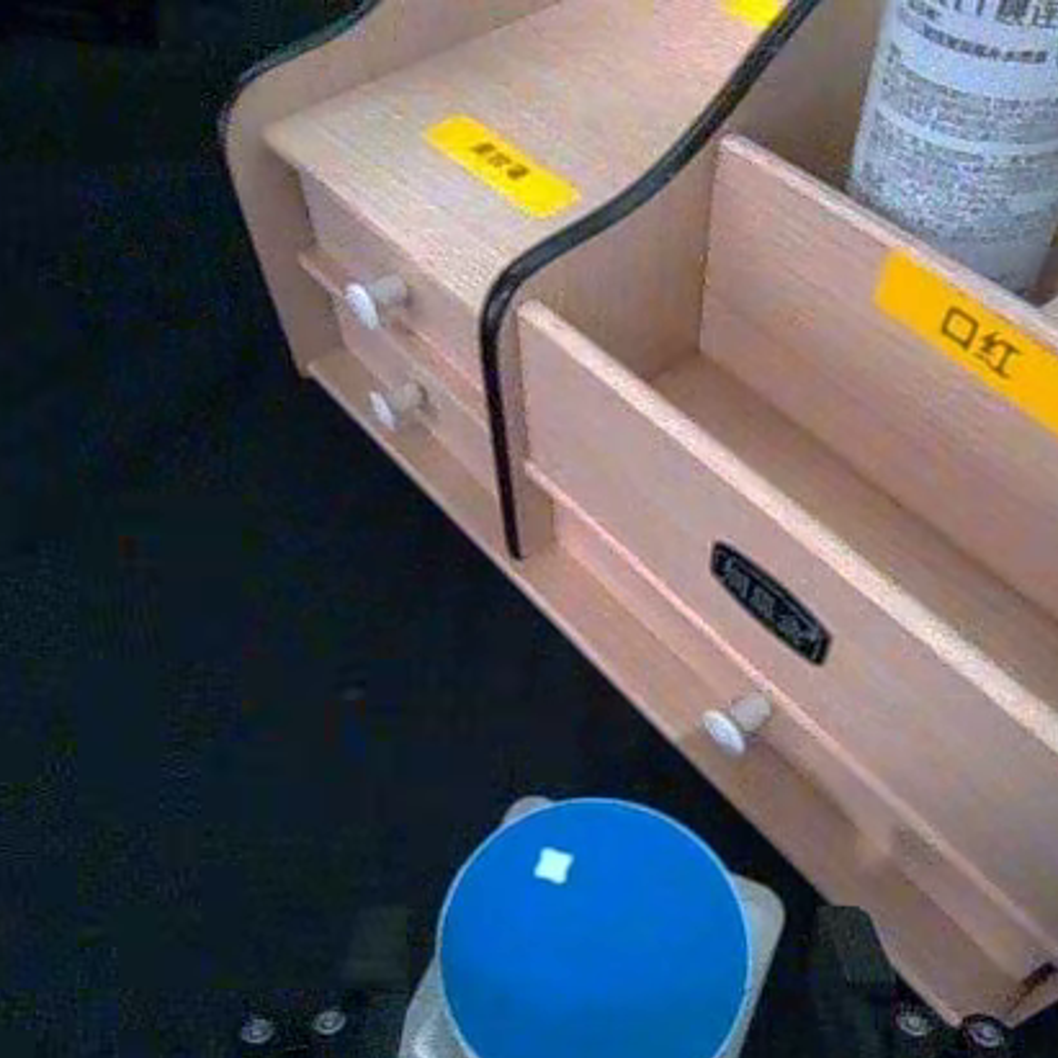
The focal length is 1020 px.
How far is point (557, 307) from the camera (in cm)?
21.9
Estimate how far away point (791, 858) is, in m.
0.23
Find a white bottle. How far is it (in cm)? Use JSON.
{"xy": [992, 91], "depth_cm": 17.5}
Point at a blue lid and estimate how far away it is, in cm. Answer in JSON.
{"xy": [590, 925], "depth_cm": 17.3}
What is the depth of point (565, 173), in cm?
24.9
